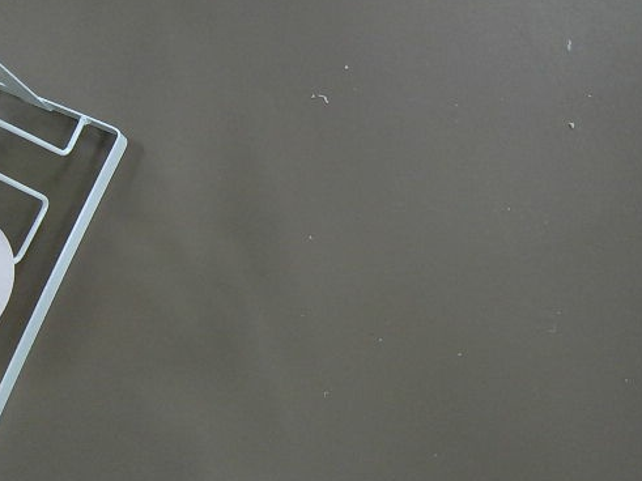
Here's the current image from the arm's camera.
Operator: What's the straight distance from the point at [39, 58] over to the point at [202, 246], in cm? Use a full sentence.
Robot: From the point at [39, 58] to the point at [202, 246] it is 16.8 cm.
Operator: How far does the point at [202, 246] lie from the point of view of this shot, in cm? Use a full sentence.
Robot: The estimated depth of the point at [202, 246] from the camera is 38.0 cm.
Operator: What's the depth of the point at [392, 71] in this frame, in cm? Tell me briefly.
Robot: The camera depth at the point at [392, 71] is 40.1 cm.
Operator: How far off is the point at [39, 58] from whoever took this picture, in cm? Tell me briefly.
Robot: The point at [39, 58] is at a depth of 40.4 cm.
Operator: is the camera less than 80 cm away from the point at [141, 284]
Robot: Yes
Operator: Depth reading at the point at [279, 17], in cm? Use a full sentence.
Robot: The estimated depth of the point at [279, 17] from the camera is 40.8 cm.
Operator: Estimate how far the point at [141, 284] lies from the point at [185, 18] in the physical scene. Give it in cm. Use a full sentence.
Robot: distance from the point at [185, 18] to the point at [141, 284] is roughly 17.9 cm
